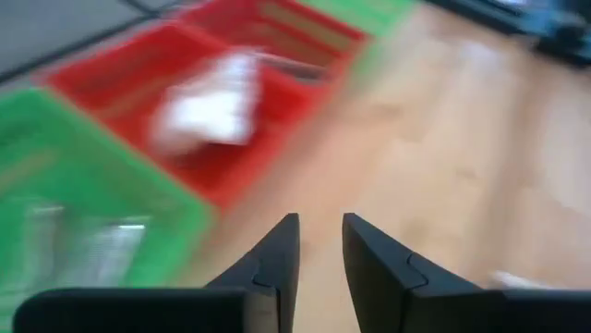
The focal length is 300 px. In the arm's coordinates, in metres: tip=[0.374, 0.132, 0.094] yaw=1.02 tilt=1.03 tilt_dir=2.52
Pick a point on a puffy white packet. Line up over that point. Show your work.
Puffy white packet: at (206, 115)
Where the gripper would land: (293, 299)
Gap right in the picture ≈ -0.067 m
Gap up in the picture ≈ 0.101 m
Picture right, in the arm's axes = (cos(yaw), sin(yaw)) = (cos(1.02), sin(1.02)) = (0.523, 0.852)
Picture up, in the arm's axes = (-sin(yaw), cos(yaw)) = (-0.852, 0.523)
Move = gap right × picture right + gap up × picture up = -0.067 × (0.523, 0.852) + 0.101 × (-0.852, 0.523) = (-0.121, -0.004) m
Target = tip + move = (0.374, 0.132) + (-0.121, -0.004) = (0.253, 0.128) m
Length of the move = √((-0.121)² + (-0.004)²) = 0.121 m
Lined up before moving (within 0.02 m)? 0.121 ≥ 0.02, so no
